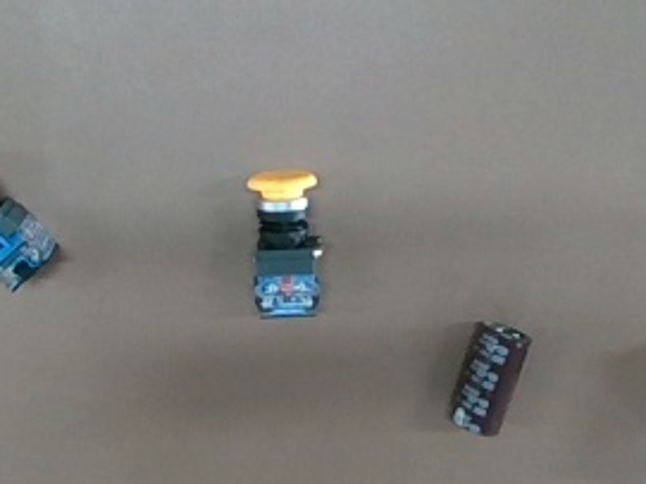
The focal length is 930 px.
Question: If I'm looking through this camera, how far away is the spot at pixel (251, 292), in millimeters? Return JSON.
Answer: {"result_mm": 545}

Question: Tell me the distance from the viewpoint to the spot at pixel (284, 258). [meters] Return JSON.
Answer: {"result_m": 0.516}

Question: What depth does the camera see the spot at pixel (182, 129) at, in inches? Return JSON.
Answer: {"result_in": 20.6}

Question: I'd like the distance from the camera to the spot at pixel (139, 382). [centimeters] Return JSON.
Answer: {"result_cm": 55.1}

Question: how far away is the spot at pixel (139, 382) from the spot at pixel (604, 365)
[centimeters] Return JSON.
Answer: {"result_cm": 28.1}

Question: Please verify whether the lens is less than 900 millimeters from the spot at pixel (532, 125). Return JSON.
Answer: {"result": true}

